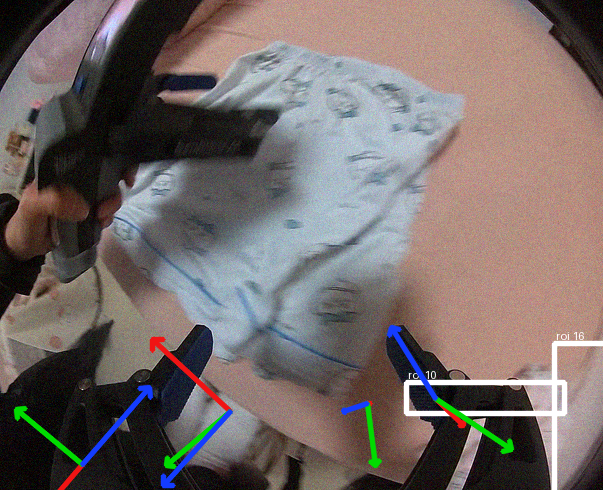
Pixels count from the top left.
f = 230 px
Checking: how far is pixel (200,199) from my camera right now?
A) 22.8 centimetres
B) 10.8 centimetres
A

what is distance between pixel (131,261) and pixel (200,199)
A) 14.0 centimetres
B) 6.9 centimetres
A

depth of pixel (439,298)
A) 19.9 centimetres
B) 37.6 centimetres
A

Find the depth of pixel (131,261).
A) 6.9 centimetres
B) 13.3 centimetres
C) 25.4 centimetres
C

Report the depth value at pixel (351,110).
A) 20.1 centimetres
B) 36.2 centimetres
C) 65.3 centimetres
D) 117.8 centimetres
A

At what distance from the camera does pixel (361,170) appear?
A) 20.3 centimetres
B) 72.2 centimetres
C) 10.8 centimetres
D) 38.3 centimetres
A

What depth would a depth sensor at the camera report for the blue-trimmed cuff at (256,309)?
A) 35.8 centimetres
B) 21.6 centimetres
B

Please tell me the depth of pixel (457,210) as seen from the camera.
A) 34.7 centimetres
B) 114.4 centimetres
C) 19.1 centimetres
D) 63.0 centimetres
C

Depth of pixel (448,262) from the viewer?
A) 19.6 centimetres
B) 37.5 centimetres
A

